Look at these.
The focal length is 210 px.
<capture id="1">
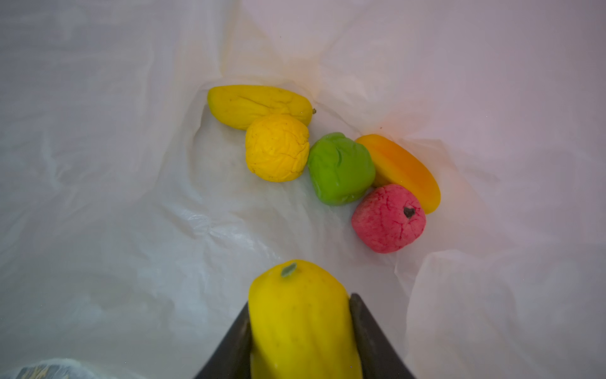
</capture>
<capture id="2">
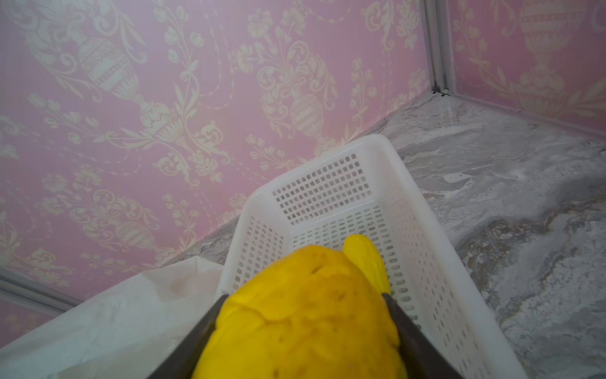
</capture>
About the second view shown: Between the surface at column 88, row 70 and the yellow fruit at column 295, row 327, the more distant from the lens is the surface at column 88, row 70.
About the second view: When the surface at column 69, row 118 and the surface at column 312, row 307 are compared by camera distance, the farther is the surface at column 69, row 118.
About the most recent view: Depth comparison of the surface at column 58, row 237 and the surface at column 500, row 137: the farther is the surface at column 58, row 237.
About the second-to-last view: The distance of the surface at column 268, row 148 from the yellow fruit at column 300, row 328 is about 15 cm.
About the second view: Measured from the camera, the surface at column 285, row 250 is 40 cm away.
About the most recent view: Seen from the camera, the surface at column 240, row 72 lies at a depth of 44 cm.
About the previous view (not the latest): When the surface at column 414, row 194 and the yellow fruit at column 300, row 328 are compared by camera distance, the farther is the surface at column 414, row 194.
